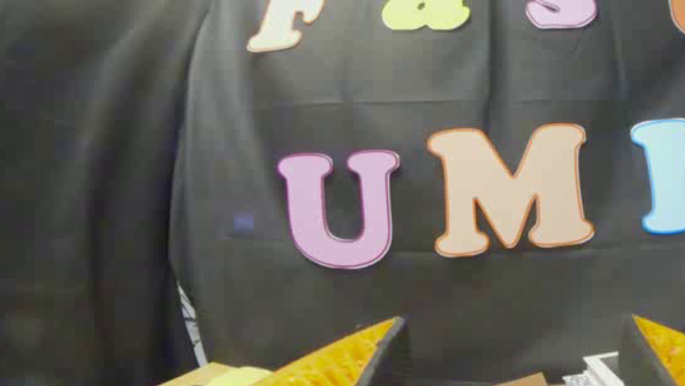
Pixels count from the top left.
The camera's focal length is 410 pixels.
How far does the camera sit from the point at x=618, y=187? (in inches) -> 30.0 inches
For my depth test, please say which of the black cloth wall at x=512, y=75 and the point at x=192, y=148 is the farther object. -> The point at x=192, y=148
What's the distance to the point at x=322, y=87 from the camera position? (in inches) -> 42.2 inches
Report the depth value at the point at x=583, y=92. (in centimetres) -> 81.4 centimetres
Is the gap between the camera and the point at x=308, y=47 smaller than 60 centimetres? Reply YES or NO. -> NO
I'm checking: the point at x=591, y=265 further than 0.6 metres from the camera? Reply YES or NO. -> YES
